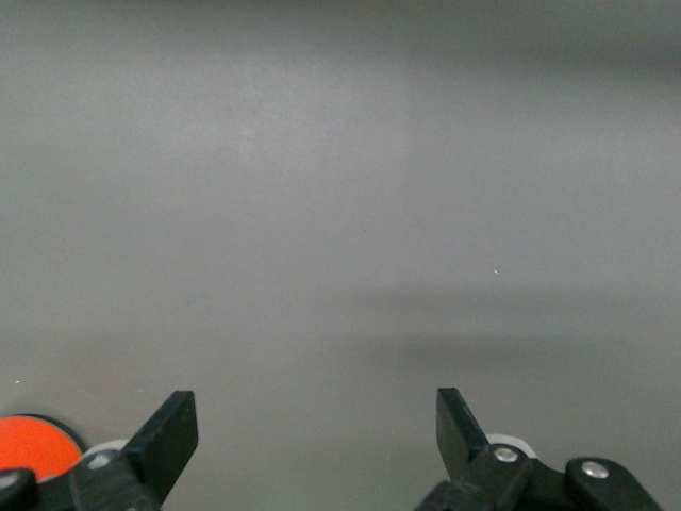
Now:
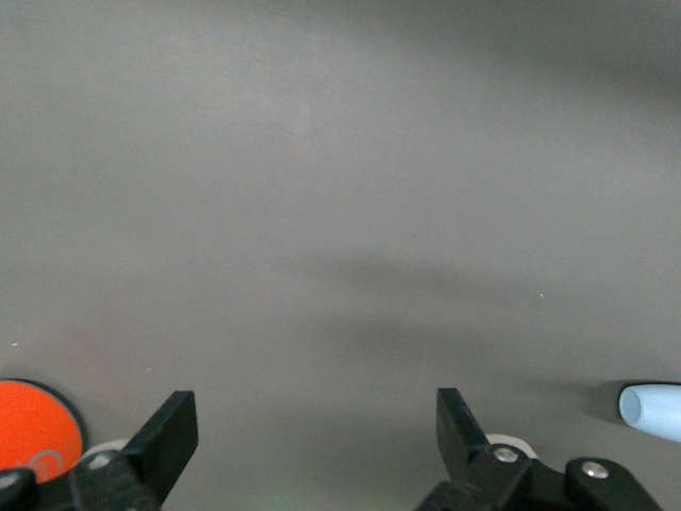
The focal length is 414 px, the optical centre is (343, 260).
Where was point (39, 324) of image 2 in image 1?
[38, 360]
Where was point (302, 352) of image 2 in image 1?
[279, 356]
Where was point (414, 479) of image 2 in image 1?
[407, 469]
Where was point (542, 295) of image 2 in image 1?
[496, 270]
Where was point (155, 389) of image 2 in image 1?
[149, 408]
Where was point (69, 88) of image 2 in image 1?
[42, 144]
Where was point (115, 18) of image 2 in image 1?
[74, 78]
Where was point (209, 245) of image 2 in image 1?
[180, 266]
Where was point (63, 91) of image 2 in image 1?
[36, 147]
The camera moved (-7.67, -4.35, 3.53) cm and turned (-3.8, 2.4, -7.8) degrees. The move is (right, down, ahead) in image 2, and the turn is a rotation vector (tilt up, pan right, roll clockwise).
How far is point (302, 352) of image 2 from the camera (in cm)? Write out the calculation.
Match in image 1: (279, 356)
Lens distortion: small
Without the rotation = (279, 356) rotated by (3.8, -2.4, 7.8) degrees = (252, 318)
Disparity in x = 252 - 302 = -50 px
Pixels from centre = 252 - 343 = -91 px
Depth = (focal length * move right - pixels from centre * move ahead) / disparity = (414 * (-7.67) - (-91) * 3.53) / (-50) = (-3175.38 - (-321.23)) / (-50) = -2854.15 / (-50) = 57.1 cm
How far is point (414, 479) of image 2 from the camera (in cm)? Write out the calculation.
Match in image 1: (407, 469)
Lens distortion: small
Without the rotation = (407, 469) rotated by (3.8, -2.4, 7.8) degrees = (362, 440)
Disparity in x = 362 - 414 = -52 px
Pixels from centre = 362 - 343 = 19 px
Depth = (focal length * move right - pixels from centre * move ahead) / disparity = (414 * (-7.67) - 19 * 3.53) / (-52) = (-3175.38 - 67.07) / (-52) = -3242.45 / (-52) = 62.4 cm
